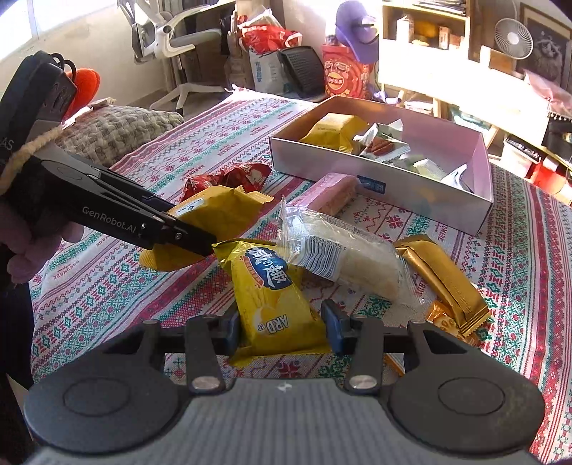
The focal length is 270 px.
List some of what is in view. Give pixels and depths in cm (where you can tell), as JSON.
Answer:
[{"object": "clear-wrapped cake", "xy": [340, 250]}, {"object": "yellow ARD cracker pack", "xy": [275, 300], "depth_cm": 12.3}, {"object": "gold bar", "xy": [443, 279], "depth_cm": 18.2}]

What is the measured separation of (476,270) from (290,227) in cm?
17.9

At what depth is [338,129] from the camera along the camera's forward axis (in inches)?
11.62

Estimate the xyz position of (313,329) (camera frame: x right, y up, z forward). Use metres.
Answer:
(0.014, -0.041, 0.121)

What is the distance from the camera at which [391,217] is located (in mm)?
249

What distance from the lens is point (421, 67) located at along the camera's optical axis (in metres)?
0.83

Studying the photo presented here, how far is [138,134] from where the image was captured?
46.1 cm

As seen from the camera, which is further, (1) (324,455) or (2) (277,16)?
(2) (277,16)

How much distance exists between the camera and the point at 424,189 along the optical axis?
0.743 ft

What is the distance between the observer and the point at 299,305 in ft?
0.41

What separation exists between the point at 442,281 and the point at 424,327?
12.4 centimetres

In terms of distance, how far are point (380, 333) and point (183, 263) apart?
15.2cm

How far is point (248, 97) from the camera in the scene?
538 mm

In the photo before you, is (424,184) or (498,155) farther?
(498,155)

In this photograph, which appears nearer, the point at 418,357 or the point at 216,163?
the point at 418,357

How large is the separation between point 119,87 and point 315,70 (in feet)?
5.20

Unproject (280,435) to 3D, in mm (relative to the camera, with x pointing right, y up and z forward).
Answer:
(-1, -36, 41)

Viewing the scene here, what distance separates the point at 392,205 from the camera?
0.862ft
